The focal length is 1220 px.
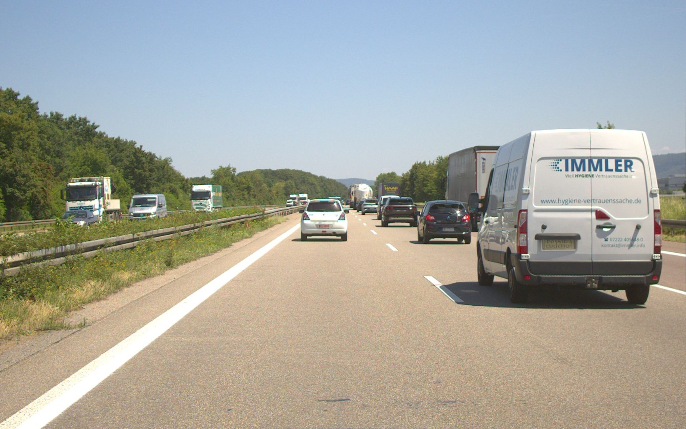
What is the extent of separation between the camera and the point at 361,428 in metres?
7.96

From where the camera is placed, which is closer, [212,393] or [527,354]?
[212,393]

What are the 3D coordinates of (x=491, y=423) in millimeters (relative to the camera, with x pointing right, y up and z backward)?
(1003, -1411, -8143)

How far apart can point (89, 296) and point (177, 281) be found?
412cm

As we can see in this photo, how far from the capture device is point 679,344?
1258cm

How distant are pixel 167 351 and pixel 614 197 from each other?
657 centimetres

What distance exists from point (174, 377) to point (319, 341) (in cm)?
273

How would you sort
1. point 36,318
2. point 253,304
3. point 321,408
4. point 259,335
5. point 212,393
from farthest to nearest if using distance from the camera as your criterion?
point 253,304, point 36,318, point 259,335, point 212,393, point 321,408

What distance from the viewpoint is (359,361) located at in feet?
36.5

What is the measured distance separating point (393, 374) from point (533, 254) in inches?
276

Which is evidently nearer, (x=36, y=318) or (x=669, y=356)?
(x=669, y=356)

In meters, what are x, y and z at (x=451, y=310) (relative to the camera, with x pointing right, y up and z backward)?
(1.47, -1.32, -16.24)

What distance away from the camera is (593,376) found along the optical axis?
10271mm

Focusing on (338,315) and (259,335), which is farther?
(338,315)

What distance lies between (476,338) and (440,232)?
91.1 feet

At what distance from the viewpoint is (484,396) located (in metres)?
9.22

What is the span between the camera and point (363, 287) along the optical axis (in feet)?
66.2

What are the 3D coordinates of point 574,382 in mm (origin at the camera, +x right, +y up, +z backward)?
(1912, -1398, -10010)

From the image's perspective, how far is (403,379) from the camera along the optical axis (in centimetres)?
1003

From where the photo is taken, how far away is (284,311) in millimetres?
15873

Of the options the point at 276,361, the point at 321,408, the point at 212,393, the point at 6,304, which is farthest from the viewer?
the point at 6,304

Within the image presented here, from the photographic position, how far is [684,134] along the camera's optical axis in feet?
51.7

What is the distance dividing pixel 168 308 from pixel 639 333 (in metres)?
6.13
